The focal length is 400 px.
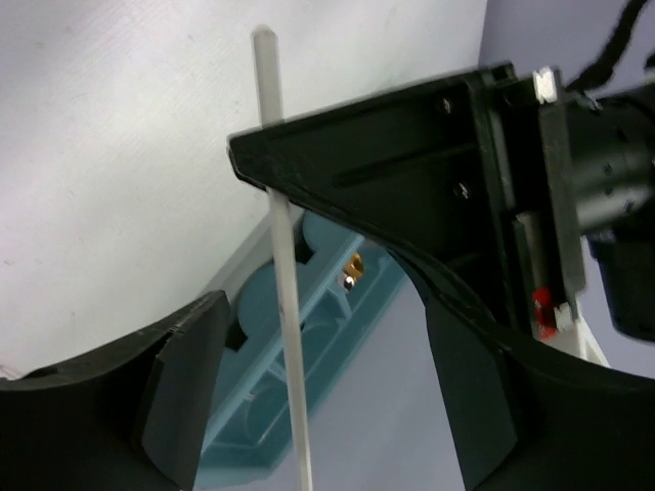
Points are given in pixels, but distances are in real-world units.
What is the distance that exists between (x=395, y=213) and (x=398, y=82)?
0.46 meters

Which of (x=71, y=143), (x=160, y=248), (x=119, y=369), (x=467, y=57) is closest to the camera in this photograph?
(x=119, y=369)

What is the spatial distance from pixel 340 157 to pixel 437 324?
66 mm

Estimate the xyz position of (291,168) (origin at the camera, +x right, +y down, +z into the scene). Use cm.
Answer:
(-1.1, -2.5, 13.3)

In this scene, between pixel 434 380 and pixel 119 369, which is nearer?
pixel 119 369

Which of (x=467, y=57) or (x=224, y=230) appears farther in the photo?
(x=467, y=57)

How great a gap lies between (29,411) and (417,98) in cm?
12.9

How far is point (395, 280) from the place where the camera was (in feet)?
2.28

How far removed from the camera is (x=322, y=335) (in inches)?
25.85

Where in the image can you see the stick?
[281,266]

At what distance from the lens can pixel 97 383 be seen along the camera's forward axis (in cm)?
7.0

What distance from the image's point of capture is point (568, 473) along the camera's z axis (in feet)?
0.22

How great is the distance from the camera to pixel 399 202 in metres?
0.14

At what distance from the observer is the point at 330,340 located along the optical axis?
0.65m

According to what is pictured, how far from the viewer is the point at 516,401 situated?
8.1cm

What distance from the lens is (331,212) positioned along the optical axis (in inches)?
5.37

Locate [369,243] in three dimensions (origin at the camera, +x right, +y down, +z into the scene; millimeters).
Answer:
(74, 0, 647)

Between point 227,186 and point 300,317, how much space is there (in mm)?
144
